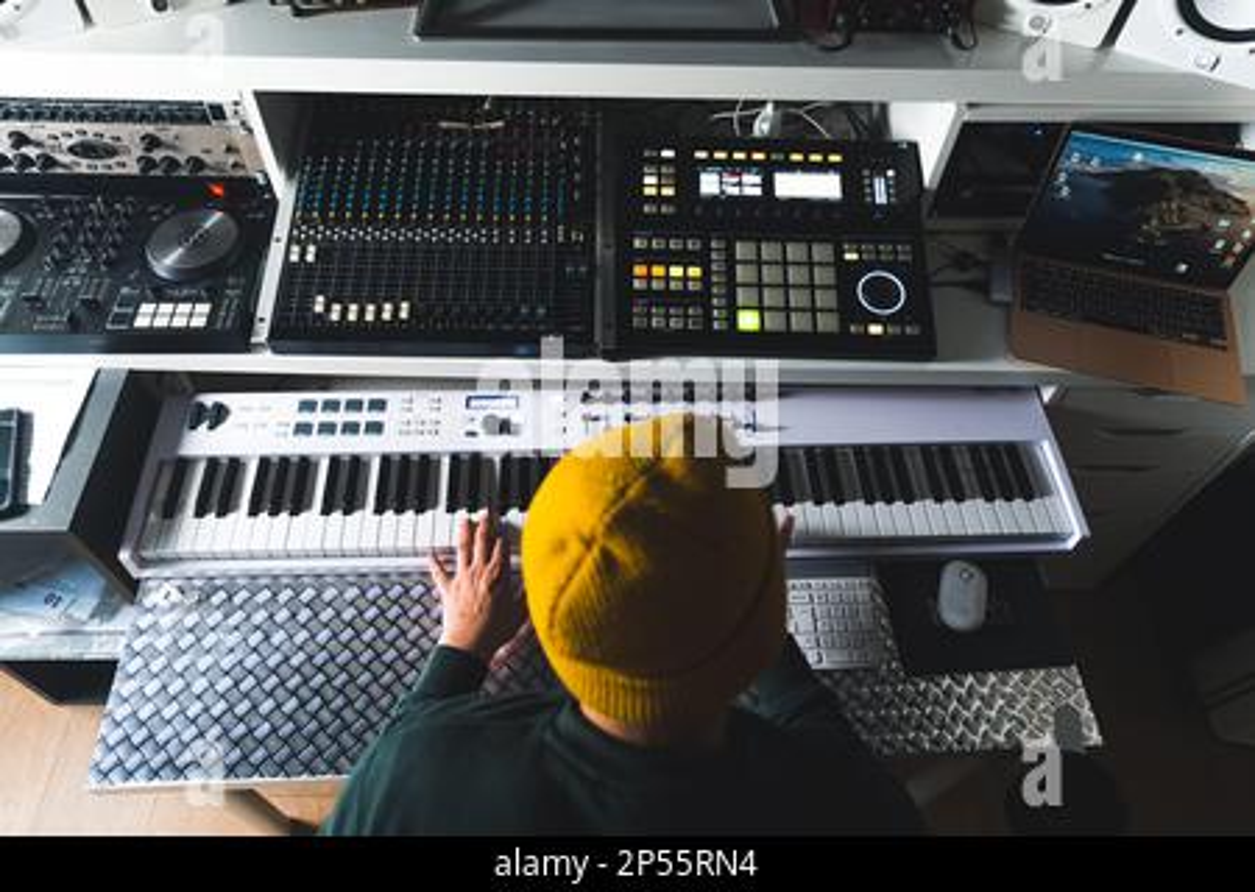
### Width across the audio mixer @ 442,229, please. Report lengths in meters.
0.42 m.

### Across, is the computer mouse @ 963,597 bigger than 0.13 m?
No.

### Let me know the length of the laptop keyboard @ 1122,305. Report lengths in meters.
0.28 m.

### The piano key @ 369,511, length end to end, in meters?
0.13 m.

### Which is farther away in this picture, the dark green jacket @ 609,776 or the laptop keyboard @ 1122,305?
The laptop keyboard.

